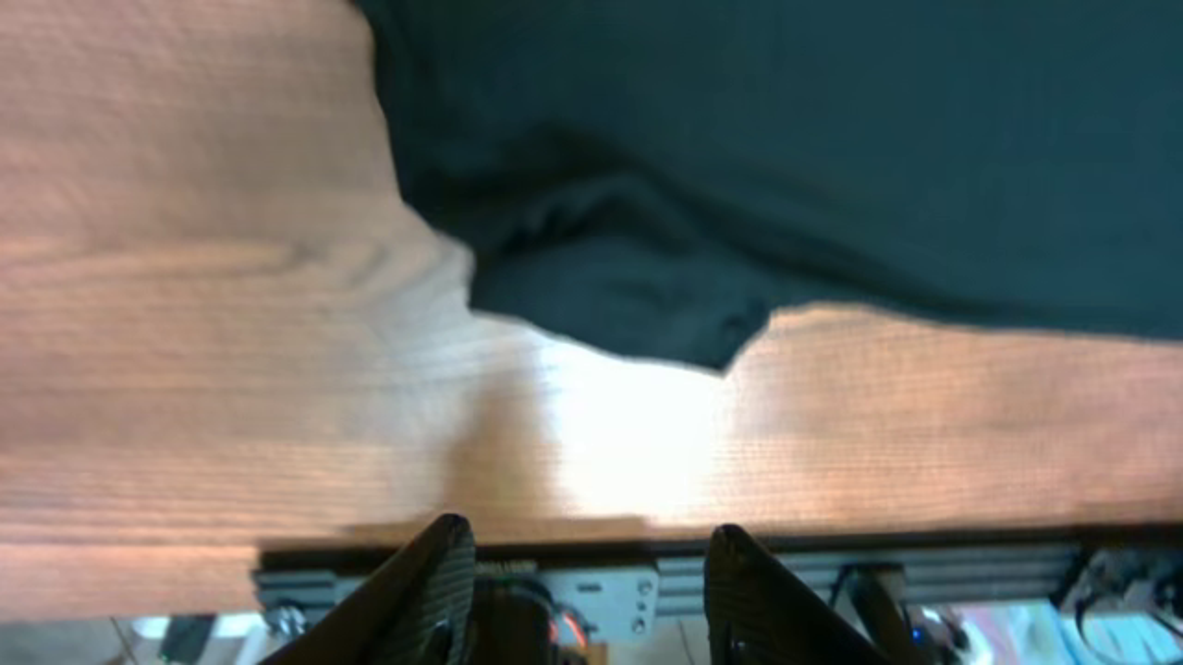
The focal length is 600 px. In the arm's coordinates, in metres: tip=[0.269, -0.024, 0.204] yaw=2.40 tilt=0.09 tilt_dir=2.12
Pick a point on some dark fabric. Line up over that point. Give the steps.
Dark fabric: pixel (695, 163)
Where the gripper would land: (554, 199)
Offset right in the picture ≈ 0.067 m
Offset up in the picture ≈ 0.015 m
Picture right, in the arm's axes = (cos(yaw), sin(yaw)) = (cos(2.40), sin(2.40)) = (-0.737, 0.675)
Picture up, in the arm's axes = (-sin(yaw), cos(yaw)) = (-0.675, -0.737)
Move = offset right · picture right + offset up · picture up = 0.067 · (-0.737, 0.675) + 0.015 · (-0.675, -0.737) = (-0.060, 0.034) m
Goal = tip + move = (0.269, -0.024) + (-0.060, 0.034) = (0.209, 0.010) m
Distance to move = √((-0.060)² + 0.034²) = 0.069 m
Already lined up (within 0.02 m)? 0.069 ≥ 0.02, so no
